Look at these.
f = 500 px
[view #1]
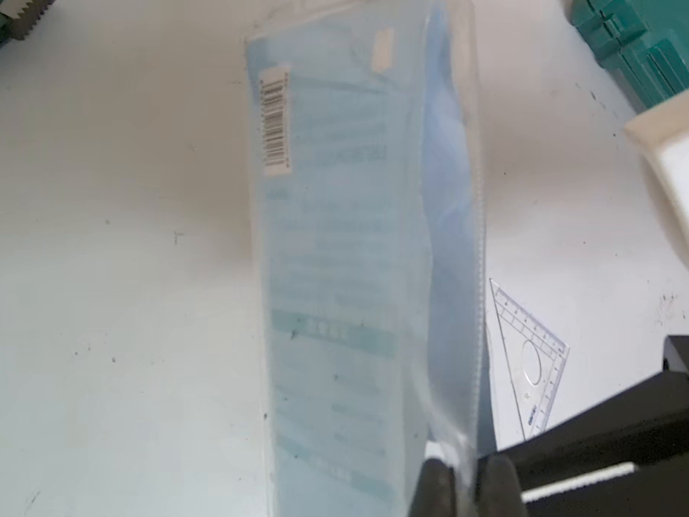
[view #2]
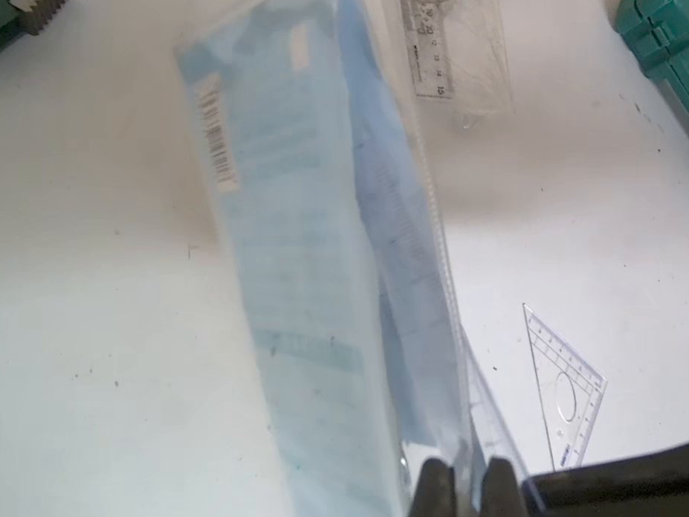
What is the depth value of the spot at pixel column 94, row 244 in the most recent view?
238 mm

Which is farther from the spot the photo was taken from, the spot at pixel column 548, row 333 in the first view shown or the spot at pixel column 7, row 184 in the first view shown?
the spot at pixel column 548, row 333 in the first view shown

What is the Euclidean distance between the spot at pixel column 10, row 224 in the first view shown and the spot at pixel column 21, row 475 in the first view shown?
94 mm

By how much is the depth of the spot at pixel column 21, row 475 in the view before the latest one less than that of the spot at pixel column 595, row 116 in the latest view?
111 mm

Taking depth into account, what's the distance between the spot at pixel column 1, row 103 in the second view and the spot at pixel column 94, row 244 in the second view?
63 mm

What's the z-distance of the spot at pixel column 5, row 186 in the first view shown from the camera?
250 mm

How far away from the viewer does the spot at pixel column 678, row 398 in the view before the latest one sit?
126 mm

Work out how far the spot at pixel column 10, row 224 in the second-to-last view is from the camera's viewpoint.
249 mm

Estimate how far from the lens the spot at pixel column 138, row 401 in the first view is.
255 mm

